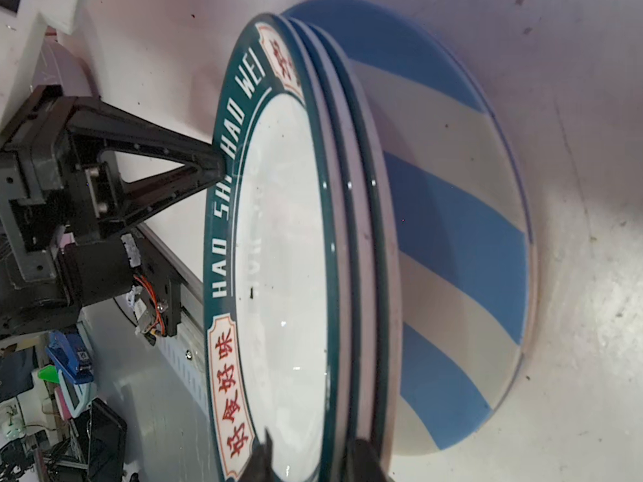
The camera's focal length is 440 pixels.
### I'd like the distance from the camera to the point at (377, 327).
Roughly 0.101 metres

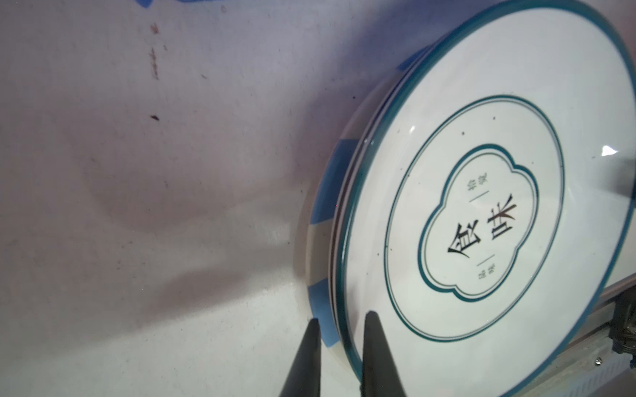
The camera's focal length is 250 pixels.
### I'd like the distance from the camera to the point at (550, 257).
Roughly 0.157 metres

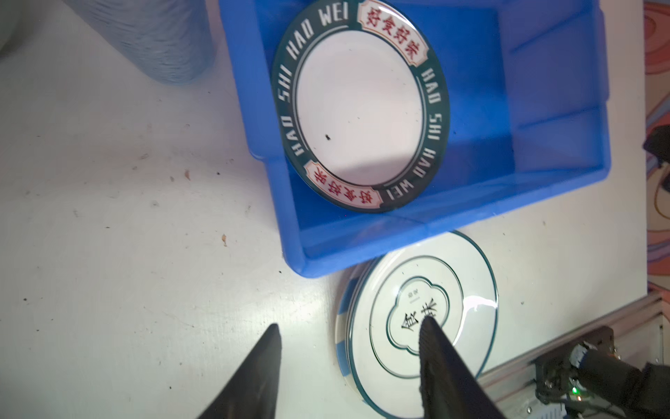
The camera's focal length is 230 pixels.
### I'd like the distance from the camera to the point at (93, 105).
Roughly 0.189 metres

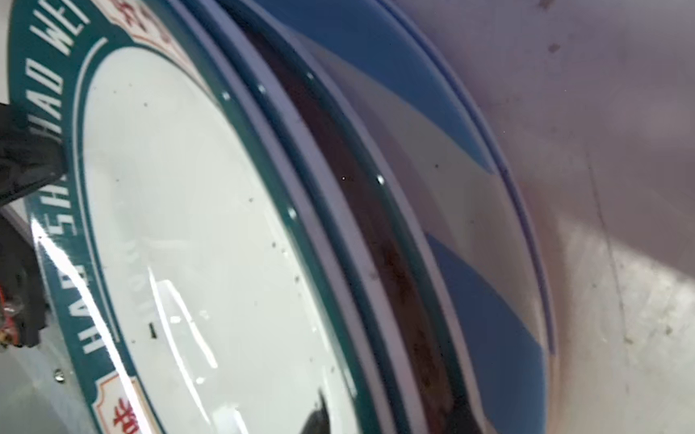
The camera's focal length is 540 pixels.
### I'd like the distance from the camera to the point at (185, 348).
Roughly 0.206 metres

